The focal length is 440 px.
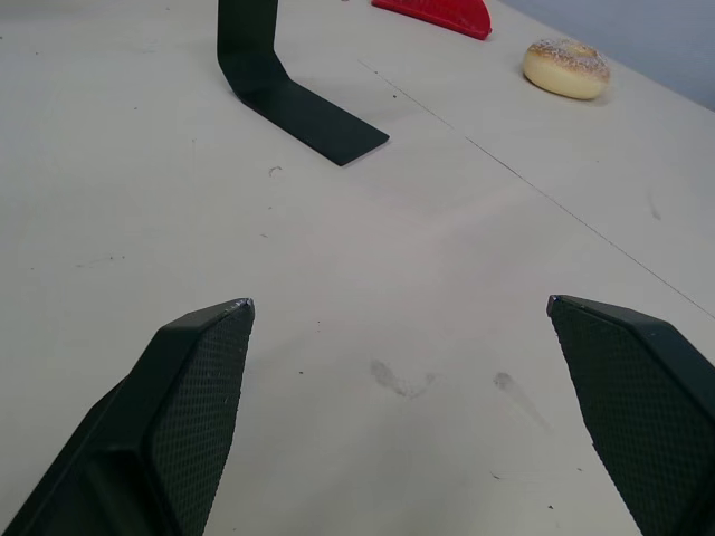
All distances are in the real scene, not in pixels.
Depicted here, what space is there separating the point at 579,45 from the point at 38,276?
505 millimetres

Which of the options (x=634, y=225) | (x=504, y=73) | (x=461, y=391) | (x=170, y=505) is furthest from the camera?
(x=504, y=73)

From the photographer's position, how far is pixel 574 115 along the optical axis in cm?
41.2

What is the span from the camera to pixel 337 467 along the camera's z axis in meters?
0.14

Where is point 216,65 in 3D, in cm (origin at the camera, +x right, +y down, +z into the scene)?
(-10.3, -14.9, 32.3)

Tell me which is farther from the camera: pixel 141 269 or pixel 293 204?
pixel 293 204

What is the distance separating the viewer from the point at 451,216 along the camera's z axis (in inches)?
10.10

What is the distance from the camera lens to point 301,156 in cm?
26.6

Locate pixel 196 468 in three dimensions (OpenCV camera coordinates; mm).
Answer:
(-25, 32, 69)

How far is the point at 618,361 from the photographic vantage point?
0.250 ft

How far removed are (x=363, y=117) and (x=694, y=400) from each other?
28.8 cm

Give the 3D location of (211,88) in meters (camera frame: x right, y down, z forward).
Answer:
(-0.098, -0.121, 0.298)

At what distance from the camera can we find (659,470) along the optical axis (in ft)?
0.22

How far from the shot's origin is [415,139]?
31.1 centimetres

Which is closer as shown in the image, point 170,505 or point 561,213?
point 170,505

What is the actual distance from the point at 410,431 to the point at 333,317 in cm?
5.6

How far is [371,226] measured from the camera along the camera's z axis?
0.771 feet

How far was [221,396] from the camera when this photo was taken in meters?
0.08

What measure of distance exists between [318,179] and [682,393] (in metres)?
0.21

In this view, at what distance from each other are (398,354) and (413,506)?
59 mm

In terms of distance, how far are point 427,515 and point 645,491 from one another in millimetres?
79

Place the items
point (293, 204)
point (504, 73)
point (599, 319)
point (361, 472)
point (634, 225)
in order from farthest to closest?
point (504, 73) > point (634, 225) > point (293, 204) > point (361, 472) > point (599, 319)

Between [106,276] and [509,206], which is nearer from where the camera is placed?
[106,276]
